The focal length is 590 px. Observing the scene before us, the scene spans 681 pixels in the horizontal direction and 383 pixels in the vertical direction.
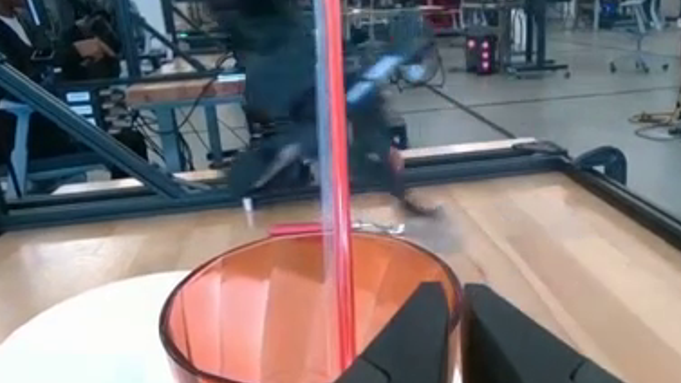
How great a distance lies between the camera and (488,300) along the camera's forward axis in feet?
0.295

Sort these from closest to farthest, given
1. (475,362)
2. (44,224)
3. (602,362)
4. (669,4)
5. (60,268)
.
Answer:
(475,362), (602,362), (60,268), (44,224), (669,4)

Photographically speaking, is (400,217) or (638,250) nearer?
(638,250)

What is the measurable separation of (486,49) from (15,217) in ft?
15.213

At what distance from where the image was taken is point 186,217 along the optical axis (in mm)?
782

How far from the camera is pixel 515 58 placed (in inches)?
197.64

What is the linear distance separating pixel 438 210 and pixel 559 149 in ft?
0.830

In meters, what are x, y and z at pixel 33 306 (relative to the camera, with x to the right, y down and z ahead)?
(-0.291, 0.110, 0.586)

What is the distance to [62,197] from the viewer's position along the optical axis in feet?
2.838

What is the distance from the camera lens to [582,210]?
646mm

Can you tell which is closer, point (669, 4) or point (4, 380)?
point (4, 380)

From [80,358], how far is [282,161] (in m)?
0.211

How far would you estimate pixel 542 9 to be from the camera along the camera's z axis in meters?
4.878

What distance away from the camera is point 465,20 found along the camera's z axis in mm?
4902

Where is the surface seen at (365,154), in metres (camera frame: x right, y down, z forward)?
(0.020, -0.028, 0.441)

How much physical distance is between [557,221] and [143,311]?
426mm

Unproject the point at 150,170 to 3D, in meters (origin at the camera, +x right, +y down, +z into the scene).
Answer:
(-0.253, -0.027, 0.823)

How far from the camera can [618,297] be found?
1.490 feet

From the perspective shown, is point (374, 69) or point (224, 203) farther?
point (224, 203)

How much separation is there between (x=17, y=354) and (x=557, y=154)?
67.6 centimetres

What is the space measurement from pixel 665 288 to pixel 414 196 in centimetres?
35.0

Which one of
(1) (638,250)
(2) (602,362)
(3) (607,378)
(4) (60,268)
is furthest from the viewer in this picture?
(4) (60,268)

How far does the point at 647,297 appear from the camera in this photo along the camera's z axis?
17.66 inches
